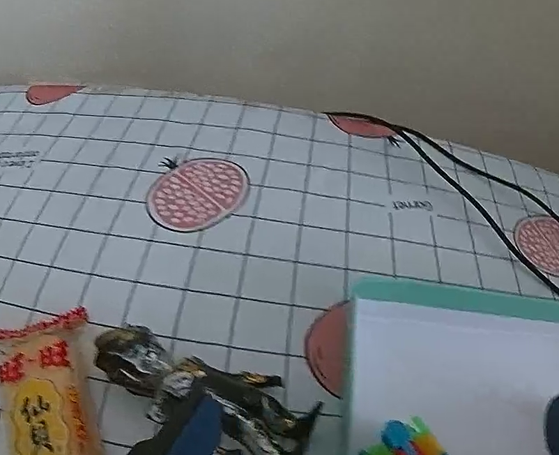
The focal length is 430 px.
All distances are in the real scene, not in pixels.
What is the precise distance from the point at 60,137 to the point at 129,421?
233 mm

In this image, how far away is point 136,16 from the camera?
0.390 m

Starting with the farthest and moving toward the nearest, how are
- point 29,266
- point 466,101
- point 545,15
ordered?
1. point 466,101
2. point 545,15
3. point 29,266

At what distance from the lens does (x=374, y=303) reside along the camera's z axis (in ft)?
0.696

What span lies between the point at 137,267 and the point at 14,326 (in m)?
0.082

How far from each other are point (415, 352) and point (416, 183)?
0.477 feet

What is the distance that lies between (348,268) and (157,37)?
0.323 metres

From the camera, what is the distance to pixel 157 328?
0.698 feet

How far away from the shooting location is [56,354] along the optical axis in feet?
0.568

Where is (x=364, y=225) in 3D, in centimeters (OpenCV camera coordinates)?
(5.4, -0.1, 27.3)

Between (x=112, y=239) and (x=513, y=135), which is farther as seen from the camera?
(x=513, y=135)

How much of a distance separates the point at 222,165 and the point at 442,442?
8.83 inches

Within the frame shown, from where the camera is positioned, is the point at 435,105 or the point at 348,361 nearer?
the point at 348,361

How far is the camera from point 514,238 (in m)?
0.281

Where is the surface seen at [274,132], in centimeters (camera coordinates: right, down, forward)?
(-0.5, -7.3, 32.9)

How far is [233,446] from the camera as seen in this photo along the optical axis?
0.564 ft

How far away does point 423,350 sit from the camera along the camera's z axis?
0.677 ft

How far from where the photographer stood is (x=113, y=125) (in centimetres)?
32.4

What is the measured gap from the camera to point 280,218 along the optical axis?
0.270 metres

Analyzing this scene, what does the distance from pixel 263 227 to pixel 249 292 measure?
1.85 inches

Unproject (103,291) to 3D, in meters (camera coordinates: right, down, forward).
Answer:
(-0.100, 0.032, 0.225)

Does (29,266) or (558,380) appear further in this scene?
(29,266)

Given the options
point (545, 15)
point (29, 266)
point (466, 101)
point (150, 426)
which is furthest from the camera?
point (466, 101)
